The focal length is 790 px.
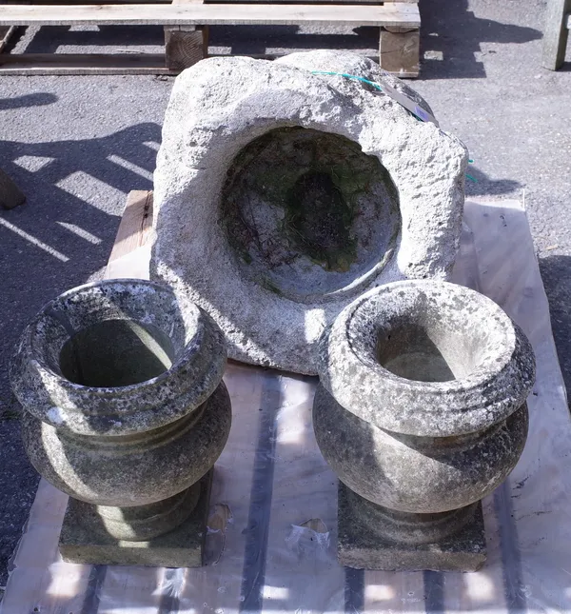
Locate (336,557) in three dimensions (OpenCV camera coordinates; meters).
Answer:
(0.15, 0.74, 2.34)

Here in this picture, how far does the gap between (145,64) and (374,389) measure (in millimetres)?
3760

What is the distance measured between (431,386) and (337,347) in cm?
27

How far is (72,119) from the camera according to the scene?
4.65 metres

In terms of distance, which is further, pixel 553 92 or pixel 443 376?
pixel 553 92

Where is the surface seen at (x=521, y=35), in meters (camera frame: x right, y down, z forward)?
(1.60, -1.84, 5.38)

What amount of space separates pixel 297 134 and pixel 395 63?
7.61ft

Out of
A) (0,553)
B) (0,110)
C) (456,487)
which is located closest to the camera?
(456,487)

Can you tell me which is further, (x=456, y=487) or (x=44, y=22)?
(x=44, y=22)

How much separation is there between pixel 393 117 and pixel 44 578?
5.66 feet

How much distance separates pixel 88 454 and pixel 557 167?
9.99 feet

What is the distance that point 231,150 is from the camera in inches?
101

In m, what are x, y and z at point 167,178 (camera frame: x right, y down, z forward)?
(-0.39, -0.42, 2.60)

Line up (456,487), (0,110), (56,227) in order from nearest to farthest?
1. (456,487)
2. (56,227)
3. (0,110)

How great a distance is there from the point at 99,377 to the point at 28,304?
1.20m

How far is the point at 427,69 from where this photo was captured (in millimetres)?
5023

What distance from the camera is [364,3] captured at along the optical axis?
495cm

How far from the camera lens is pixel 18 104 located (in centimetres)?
477

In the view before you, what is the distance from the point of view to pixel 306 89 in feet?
7.68

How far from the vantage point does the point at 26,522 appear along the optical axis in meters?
2.45

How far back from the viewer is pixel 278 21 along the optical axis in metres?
4.66

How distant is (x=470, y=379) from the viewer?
6.17 ft

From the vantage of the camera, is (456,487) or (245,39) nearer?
(456,487)
